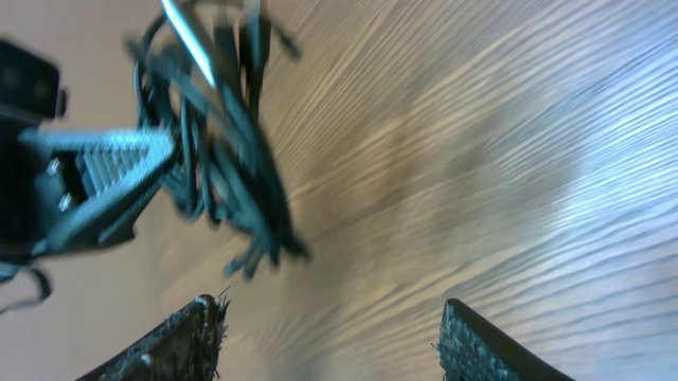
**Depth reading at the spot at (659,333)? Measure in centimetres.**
21.6

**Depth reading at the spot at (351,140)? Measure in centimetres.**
41.3

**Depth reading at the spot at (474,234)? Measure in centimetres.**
30.3

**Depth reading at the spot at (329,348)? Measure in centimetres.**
43.8

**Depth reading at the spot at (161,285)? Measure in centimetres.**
93.4

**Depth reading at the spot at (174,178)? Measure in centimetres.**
20.0

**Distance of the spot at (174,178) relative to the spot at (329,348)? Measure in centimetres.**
32.9

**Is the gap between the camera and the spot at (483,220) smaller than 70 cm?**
Yes.

